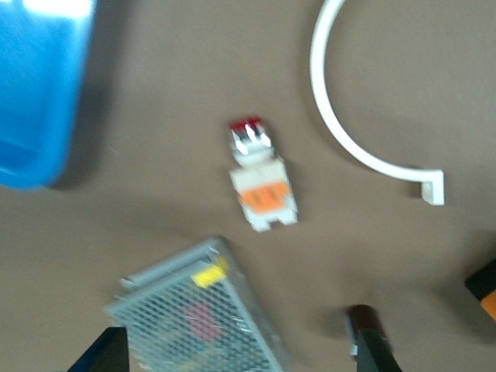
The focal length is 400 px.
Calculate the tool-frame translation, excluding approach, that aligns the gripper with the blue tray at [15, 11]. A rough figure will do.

left 0.17 metres and up 0.19 metres

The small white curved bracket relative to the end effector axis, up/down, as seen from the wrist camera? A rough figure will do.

up 0.07 metres

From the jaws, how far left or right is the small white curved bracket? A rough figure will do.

right 0.12 metres

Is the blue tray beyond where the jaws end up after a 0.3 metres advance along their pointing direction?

nope

